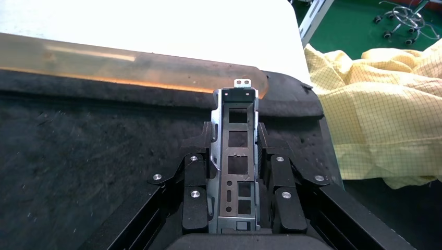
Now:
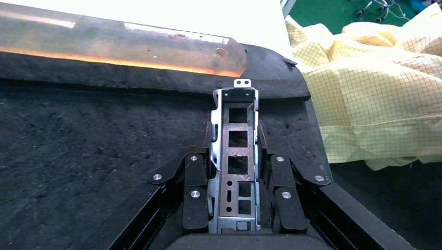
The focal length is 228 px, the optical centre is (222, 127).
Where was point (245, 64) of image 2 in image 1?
[266, 88]
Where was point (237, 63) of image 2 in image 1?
[260, 87]
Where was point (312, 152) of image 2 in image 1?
[324, 164]
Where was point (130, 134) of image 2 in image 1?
[174, 141]
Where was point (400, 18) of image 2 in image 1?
[433, 39]
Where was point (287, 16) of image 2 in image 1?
[307, 45]
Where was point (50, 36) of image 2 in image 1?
[119, 67]
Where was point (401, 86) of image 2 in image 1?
[414, 108]
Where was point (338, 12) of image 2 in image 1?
[364, 35]
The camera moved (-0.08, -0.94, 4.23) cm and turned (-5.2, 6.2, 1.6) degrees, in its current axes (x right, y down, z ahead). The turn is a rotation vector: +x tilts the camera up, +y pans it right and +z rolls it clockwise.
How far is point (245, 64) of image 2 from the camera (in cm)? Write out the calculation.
Same point in image 1: (266, 88)
Lens distortion: small
Corrected for the turn = (266, 88) rotated by (5.2, -6.2, -1.6) degrees = (240, 66)
Disparity in x = 240 - 245 = -5 px, too small to triangulate
Estimated depth ≈ 22.9 cm
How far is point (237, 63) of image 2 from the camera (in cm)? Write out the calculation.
Same point in image 1: (260, 87)
Lens distortion: small
Corrected for the turn = (260, 87) rotated by (5.2, -6.2, -1.6) degrees = (234, 65)
Disparity in x = 234 - 237 = -3 px, too small to triangulate
Estimated depth ≈ 22.5 cm
